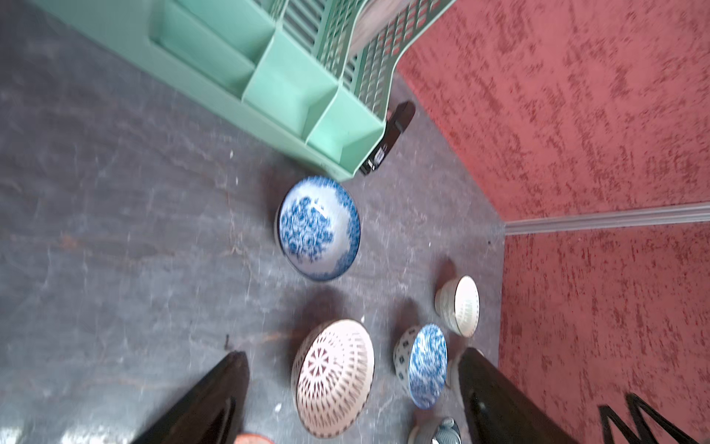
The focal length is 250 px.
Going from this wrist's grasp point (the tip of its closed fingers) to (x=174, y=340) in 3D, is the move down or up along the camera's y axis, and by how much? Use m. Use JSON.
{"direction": "down", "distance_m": 0.055}

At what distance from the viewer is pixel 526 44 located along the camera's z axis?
453mm

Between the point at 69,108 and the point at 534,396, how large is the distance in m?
1.050

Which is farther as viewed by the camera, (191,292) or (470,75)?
(470,75)

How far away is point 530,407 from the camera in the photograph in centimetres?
6.6

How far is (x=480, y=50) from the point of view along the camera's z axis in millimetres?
483

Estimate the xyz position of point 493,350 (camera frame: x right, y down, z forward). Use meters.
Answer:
(0.411, 0.356, 0.726)

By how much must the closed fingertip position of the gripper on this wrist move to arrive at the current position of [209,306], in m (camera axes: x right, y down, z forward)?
(-0.146, 0.032, 0.159)

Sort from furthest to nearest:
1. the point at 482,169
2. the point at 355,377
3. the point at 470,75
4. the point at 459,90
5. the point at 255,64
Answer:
the point at 482,169, the point at 459,90, the point at 470,75, the point at 355,377, the point at 255,64

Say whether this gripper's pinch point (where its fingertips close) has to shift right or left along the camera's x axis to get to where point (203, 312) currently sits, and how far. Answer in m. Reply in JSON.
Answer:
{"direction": "left", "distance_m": 0.149}

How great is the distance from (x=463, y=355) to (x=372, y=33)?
39.8cm

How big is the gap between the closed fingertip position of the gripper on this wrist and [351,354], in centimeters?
26.7

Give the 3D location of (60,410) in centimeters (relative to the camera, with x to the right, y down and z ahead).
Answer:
(-21.5, 13.1, 18.3)

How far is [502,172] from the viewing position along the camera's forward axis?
0.731m

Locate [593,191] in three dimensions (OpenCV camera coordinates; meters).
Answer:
(0.679, -0.077, 0.699)

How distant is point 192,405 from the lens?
6.8cm

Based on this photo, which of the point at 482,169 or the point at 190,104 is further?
the point at 482,169

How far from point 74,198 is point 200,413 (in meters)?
0.232

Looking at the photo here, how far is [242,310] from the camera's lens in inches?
10.83

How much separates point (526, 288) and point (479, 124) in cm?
54.9

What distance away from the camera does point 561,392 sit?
0.669m

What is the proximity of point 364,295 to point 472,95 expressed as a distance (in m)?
0.479

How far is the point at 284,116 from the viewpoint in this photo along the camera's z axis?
304 millimetres

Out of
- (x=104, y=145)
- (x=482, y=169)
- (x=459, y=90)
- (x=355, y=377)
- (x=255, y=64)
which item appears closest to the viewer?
(x=104, y=145)

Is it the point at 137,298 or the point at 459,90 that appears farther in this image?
the point at 459,90

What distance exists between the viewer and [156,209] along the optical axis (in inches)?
9.18

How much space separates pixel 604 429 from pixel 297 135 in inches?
25.48
